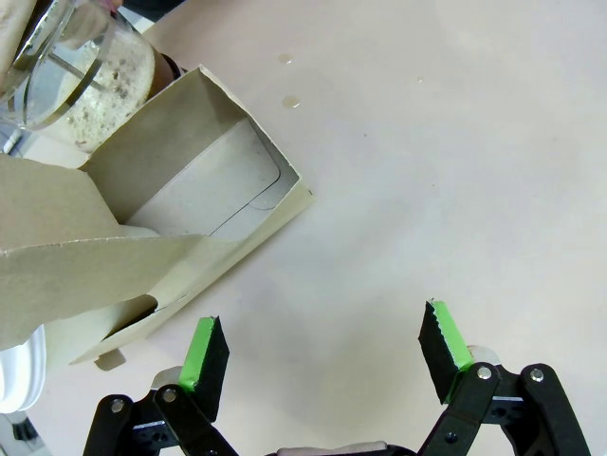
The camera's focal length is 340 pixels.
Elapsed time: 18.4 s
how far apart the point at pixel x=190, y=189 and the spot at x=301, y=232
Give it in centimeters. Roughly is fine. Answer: 9 centimetres
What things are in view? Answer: An open cardboard box, a clear glass container, a white plastic-looking item, and two black and green gripper fingers over a pale surface.
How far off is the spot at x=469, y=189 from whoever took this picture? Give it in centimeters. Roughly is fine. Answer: 23 centimetres
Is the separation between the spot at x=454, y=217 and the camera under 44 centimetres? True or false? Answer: true
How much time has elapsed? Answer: The elapsed time is 18.4 s.
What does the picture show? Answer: A gripper with two open fingers is over a pale tabletop, with an open cardboard box and a clear glass container at the left.
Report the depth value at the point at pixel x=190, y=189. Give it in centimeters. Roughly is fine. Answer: 26 centimetres
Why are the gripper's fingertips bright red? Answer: They aren't red; the gripper's fingertips are black and bright green.
